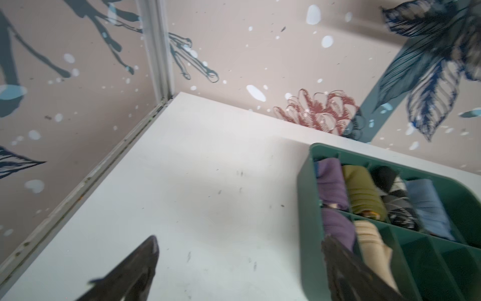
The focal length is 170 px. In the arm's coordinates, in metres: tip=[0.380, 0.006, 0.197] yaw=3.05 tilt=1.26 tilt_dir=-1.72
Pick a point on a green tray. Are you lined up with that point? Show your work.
Green tray: pixel (435, 265)
Where the gripper would land if it went straight down: (214, 295)
Gap right in the image ~ 0.303 m
Gap up in the image ~ 0.027 m
Image right, in the arm's axes = (cos(yaw), sin(yaw)) = (cos(3.05), sin(3.05)) = (-0.996, 0.091)
Image up, in the arm's axes = (-sin(yaw), cos(yaw)) = (-0.091, -0.996)
Move = gap right * image right + gap up * image up = 0.303 * (-0.996, 0.091) + 0.027 * (-0.091, -0.996) = (-0.304, 0.001) m
New position = tip + move = (0.380, 0.006) + (-0.304, 0.001) = (0.076, 0.007) m
Length of the move = sqrt((-0.304)**2 + 0.001**2) = 0.304 m
Lined up (within 0.02 m)? 0.304 >= 0.02, so no
